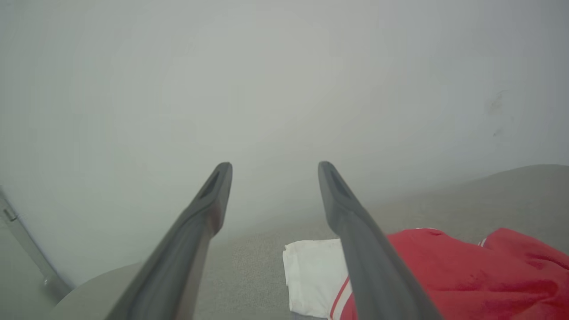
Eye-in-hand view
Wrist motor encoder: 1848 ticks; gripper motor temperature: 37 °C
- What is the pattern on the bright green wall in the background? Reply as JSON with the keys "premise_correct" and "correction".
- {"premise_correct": false, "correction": "The wall is not bright green; it is plain pale grey or whitish."}
- How far off is the garment located at <467, 275> from whoever took this picture?
- Somewhere near 22 centimeters.
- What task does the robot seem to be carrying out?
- The gripper seems to be reaching toward a piece of fabric to pick it up or handle it.
- quick q: the point at <235, 302> under 50 centimeters from the cam? (Y/N)
- Y
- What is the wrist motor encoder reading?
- The wrist motor encoder reads 1848 ticks.
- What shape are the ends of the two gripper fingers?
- narrow, rounded tips
